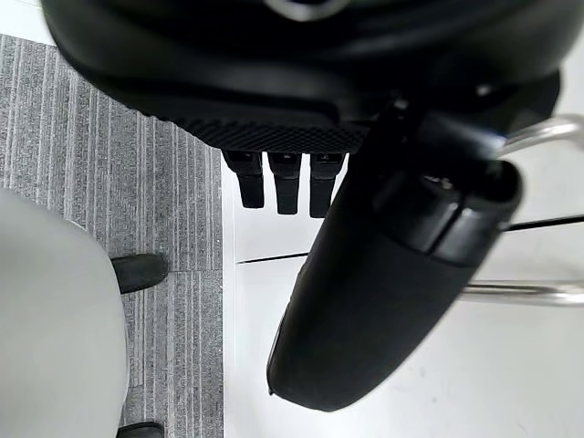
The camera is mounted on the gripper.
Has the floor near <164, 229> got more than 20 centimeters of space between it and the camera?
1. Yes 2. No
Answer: 1.
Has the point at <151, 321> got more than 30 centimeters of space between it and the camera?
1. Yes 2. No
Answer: 1.
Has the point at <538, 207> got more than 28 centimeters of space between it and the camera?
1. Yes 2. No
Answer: 2.
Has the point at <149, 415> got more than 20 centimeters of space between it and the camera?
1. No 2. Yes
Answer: 2.
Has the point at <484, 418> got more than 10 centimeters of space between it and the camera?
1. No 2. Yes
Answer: 2.
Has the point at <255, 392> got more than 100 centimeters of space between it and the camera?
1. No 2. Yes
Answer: 1.
